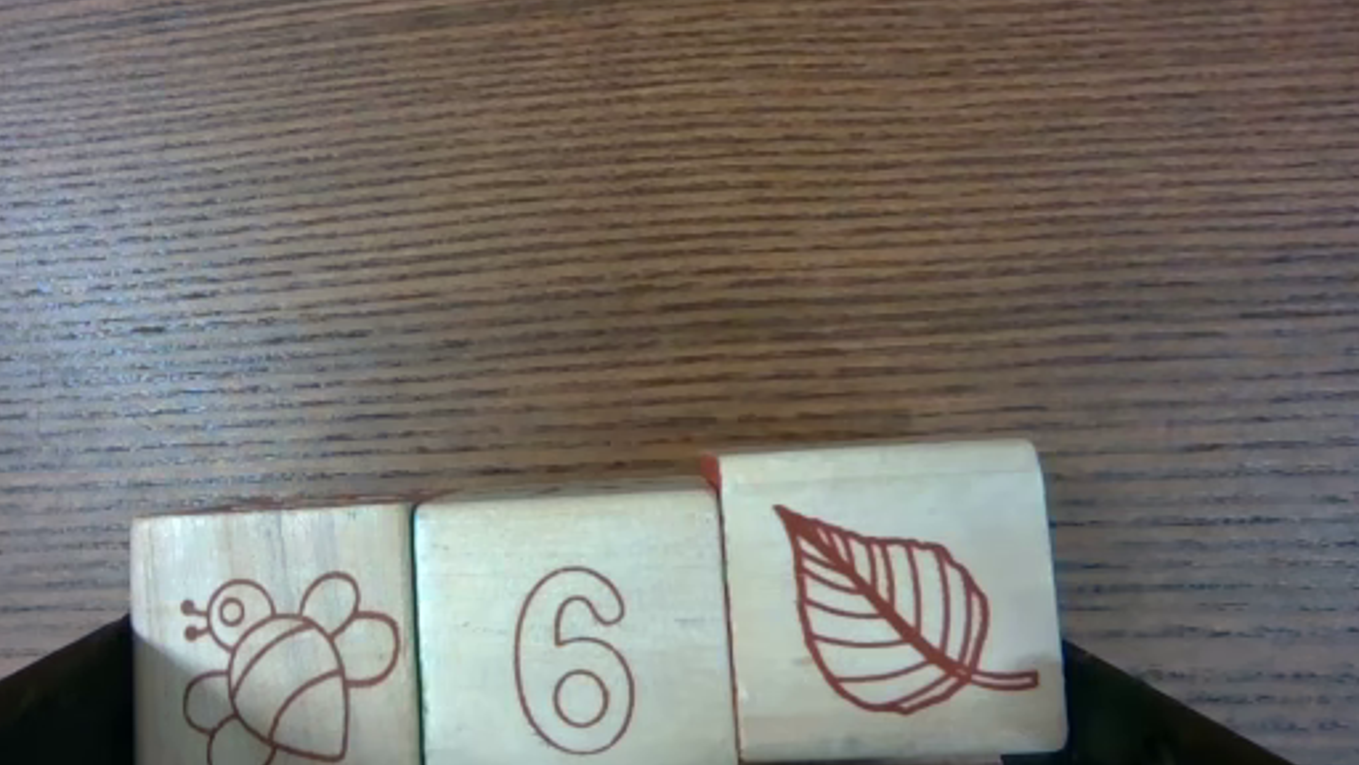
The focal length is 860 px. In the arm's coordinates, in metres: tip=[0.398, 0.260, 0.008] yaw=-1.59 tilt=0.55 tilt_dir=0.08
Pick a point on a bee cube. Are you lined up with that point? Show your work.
Bee cube: pixel (266, 591)
Spot straight below the gripper: (579, 669)
Gap right in the picture ≈ -0.029 m
Gap up in the picture ≈ 0.010 m
Picture right, in the arm's axes = (cos(yaw), sin(yaw)) = (cos(-1.59), sin(-1.59)) = (-0.019, -1.000)
Picture up, in the arm's axes = (-sin(yaw), cos(yaw)) = (1.000, -0.019)
Move = gap right · picture right + gap up · picture up = -0.029 · (-0.019, -1.000) + 0.010 · (1.000, -0.019) = (0.011, 0.029) m
New position = tip + move = (0.398, 0.260) + (0.011, 0.029) = (0.409, 0.289) m
Distance to move = √(0.011² + 0.029²) = 0.031 m
Lined up (within 0.02 m)? 0.031 ≥ 0.02, so no
